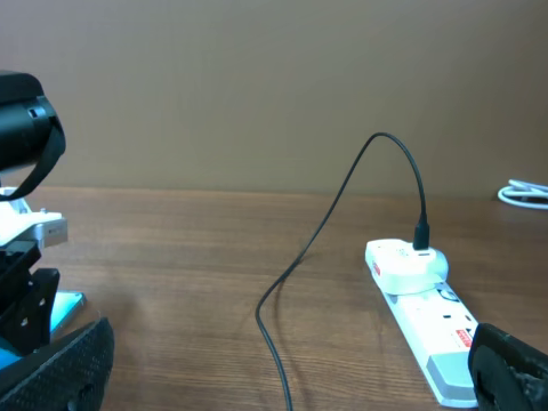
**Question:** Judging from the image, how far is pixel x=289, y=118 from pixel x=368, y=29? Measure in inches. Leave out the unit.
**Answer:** 6.9

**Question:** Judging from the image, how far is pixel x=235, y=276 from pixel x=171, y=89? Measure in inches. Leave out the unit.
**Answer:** 13.3

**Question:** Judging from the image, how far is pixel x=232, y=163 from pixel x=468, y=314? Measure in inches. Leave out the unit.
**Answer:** 17.1

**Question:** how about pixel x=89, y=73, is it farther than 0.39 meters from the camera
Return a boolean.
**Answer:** true

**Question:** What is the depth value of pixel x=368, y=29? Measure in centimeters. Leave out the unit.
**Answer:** 52.9

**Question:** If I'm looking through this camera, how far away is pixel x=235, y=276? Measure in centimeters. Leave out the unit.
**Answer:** 42.9

